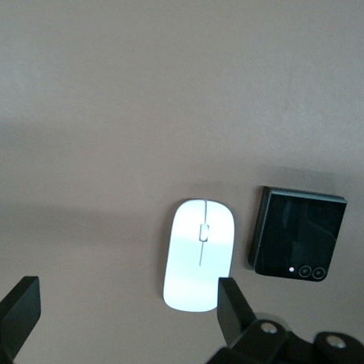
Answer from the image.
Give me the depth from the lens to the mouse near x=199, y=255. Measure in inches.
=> Roughly 10.6 inches.
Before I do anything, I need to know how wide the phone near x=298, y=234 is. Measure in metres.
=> Around 0.075 metres, I'd say.
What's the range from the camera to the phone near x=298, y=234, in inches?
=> Roughly 10.9 inches from the viewpoint.
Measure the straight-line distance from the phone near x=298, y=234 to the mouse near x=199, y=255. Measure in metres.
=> It comes to 0.094 metres.
